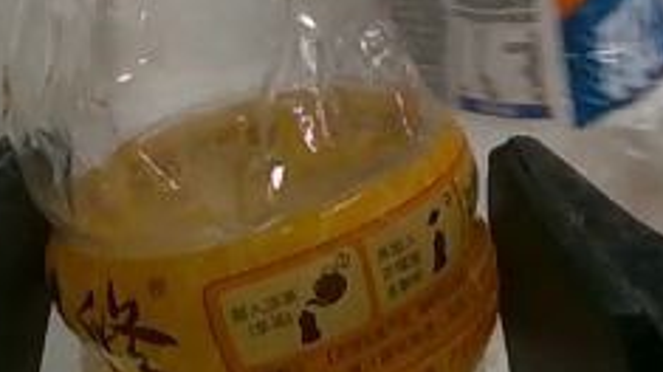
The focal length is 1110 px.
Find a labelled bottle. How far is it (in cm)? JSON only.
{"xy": [275, 271], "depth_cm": 11.0}
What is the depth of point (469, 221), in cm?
12.5
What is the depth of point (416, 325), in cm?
11.7
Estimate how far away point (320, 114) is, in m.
0.119
